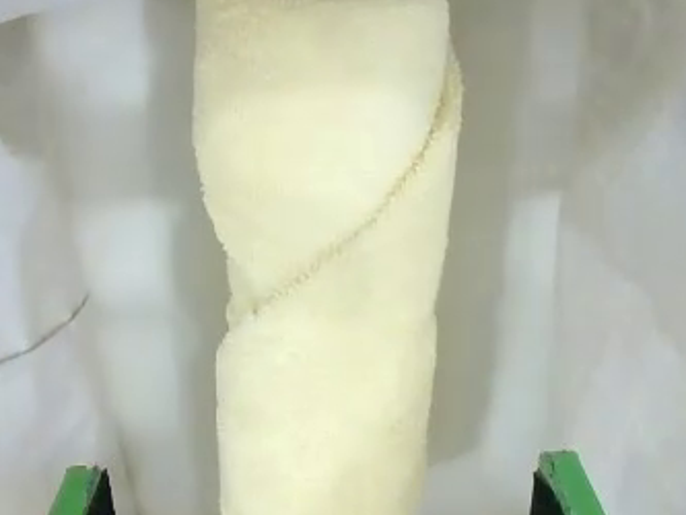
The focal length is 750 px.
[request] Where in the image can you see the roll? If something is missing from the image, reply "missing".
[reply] column 332, row 262
